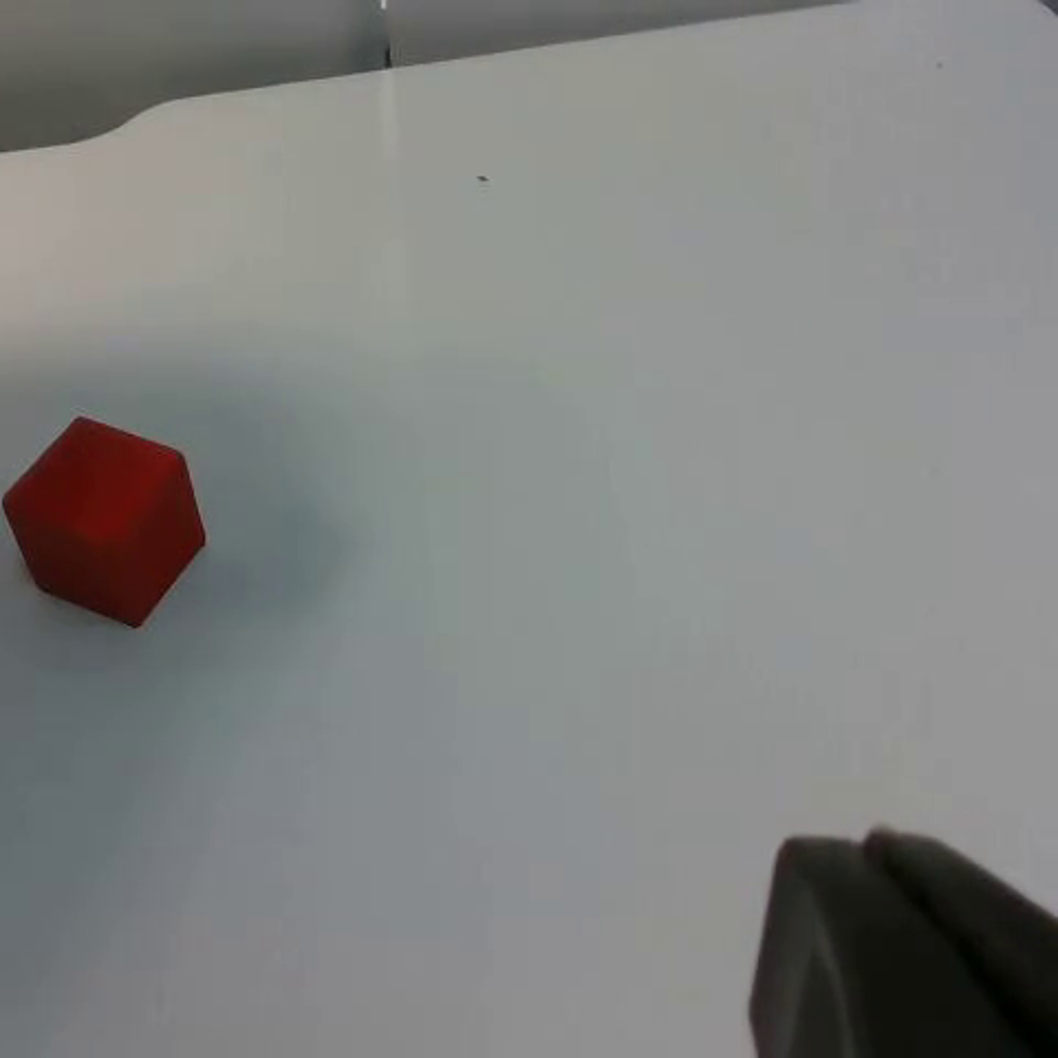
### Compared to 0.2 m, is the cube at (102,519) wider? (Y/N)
N.

